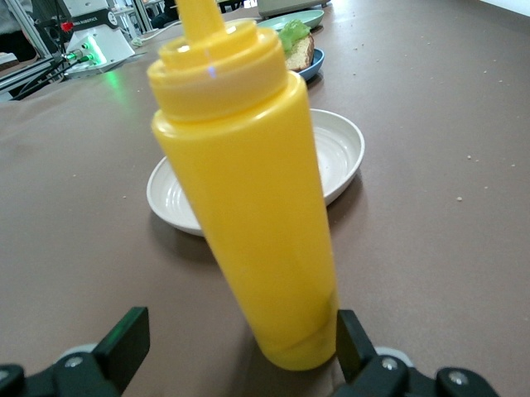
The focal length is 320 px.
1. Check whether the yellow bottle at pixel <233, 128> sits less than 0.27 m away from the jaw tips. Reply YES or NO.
YES
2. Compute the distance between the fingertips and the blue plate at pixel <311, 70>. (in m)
0.403 m
